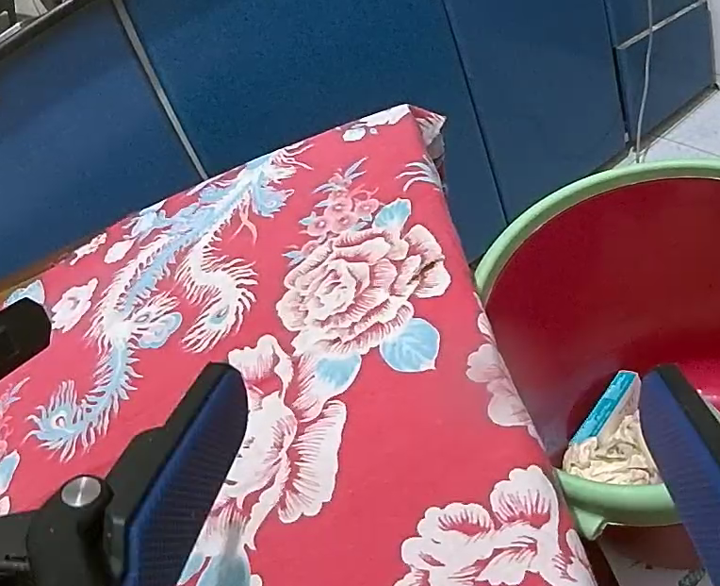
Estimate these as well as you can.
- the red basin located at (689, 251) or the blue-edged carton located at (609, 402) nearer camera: the red basin
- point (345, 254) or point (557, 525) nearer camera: point (557, 525)
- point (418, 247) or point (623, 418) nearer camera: point (418, 247)
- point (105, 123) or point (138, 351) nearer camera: point (138, 351)
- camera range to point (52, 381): 17 inches
